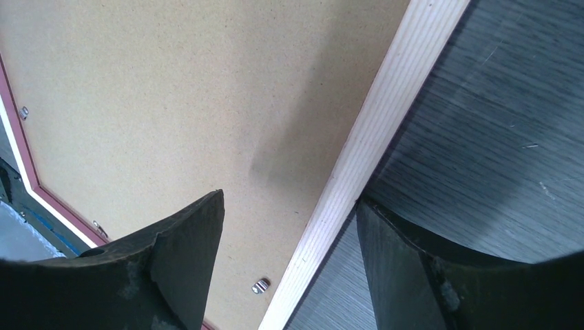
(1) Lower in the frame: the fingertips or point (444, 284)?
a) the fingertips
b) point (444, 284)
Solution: b
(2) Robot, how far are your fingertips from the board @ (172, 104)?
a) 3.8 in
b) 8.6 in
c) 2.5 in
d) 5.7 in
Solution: a
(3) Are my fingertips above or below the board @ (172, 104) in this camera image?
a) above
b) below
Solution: b
